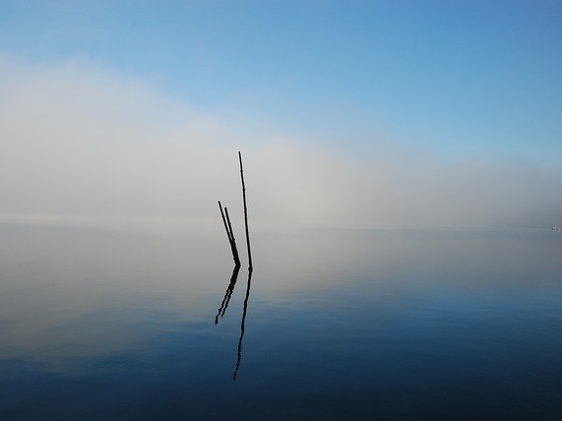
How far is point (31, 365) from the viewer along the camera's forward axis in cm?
1275

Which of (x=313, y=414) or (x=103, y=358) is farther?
(x=103, y=358)

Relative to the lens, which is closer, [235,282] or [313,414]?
[313,414]

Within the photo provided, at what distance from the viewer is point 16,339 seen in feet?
50.7

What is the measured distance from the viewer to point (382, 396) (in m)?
11.4

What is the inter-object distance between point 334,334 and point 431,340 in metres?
4.02

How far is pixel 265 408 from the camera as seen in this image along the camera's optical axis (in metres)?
10.4

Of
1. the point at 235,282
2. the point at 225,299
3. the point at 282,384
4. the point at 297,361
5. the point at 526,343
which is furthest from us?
the point at 235,282

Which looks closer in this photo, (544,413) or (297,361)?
(544,413)

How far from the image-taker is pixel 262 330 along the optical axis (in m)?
18.6

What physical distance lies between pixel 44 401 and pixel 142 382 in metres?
2.50

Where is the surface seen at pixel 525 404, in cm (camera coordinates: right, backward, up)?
(651, -1113, -520)

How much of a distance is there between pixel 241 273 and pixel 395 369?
25891 mm

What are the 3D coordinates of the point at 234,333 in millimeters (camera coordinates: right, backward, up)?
(-2002, -17631, -5349)

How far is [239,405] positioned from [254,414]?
595 millimetres

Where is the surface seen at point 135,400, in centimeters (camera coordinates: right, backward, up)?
(-377, -1051, -494)

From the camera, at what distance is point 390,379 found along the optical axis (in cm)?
1266

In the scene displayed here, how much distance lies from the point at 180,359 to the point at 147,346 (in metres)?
2.11

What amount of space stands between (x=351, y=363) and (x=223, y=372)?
4.42 meters

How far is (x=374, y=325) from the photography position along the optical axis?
19954 mm

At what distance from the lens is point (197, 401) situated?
10631 mm

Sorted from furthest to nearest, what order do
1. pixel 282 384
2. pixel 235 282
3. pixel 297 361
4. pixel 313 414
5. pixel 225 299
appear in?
pixel 235 282
pixel 225 299
pixel 297 361
pixel 282 384
pixel 313 414

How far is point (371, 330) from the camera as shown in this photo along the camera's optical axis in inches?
737
